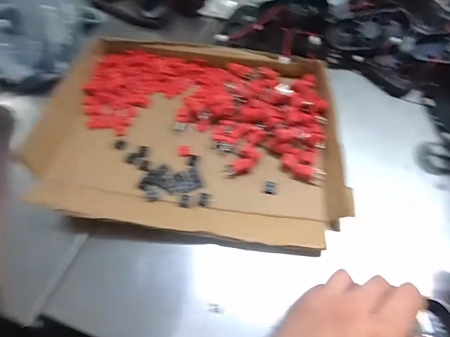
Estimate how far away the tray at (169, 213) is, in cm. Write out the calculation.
Opposite edges: (21, 152), (353, 196)
Physical size ≈ 40.3 cm
Size in the image = √((353 - 21)² + (196 - 152)²) = 335 px
Focal length ≈ 320 px
Distance from the camera = focal length · physical size / size in the image = 320 · 40.3 / 335 = 38.5 cm
